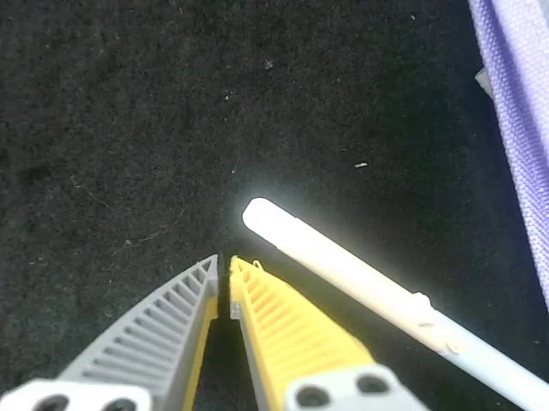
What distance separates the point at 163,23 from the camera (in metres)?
0.143

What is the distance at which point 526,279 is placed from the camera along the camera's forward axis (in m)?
0.146

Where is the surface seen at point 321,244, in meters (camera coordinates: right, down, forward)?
(0.019, 0.015, 0.132)

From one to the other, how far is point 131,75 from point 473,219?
5.37 inches

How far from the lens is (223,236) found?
0.456 ft

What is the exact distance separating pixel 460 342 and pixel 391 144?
0.235 feet

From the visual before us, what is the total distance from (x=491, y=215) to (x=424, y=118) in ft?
0.144

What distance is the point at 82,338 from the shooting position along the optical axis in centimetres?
13.3

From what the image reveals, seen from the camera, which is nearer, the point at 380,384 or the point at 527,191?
the point at 380,384

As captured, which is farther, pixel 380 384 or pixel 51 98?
pixel 51 98

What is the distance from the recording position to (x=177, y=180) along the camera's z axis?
5.49 inches

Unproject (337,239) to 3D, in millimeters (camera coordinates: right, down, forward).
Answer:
(26, 14, 142)

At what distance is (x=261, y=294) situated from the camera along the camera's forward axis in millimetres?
109

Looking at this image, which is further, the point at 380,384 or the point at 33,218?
the point at 33,218

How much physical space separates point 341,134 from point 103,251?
0.095 metres

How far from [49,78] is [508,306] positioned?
7.31 inches

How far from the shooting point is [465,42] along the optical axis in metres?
0.152

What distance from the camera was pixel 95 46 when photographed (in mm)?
141

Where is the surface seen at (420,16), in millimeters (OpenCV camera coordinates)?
(60, -71, 151)

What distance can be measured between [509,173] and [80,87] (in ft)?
0.529

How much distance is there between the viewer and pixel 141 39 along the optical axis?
142 mm
